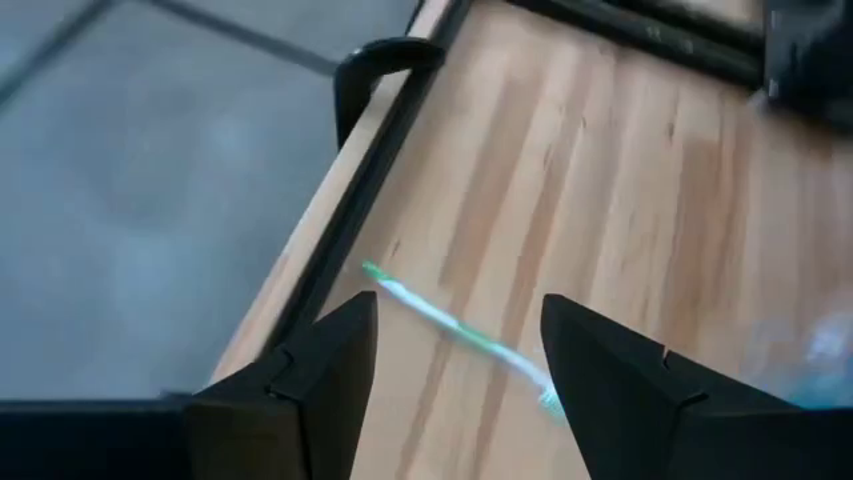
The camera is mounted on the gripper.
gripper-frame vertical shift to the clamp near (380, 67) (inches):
up: 2.8
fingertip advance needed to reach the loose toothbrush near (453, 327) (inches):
6.5
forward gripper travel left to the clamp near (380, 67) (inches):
11.0
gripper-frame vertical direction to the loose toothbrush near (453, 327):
down
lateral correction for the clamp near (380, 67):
left
